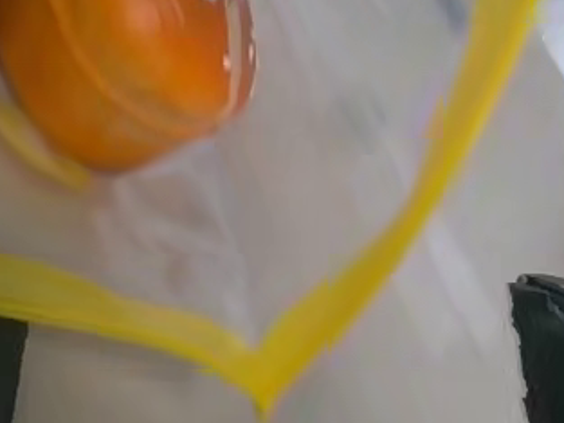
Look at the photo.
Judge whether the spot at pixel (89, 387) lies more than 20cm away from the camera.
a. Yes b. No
b
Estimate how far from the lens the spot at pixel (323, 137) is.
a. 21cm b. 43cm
a
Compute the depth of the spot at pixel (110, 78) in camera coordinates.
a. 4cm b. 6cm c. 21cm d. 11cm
d
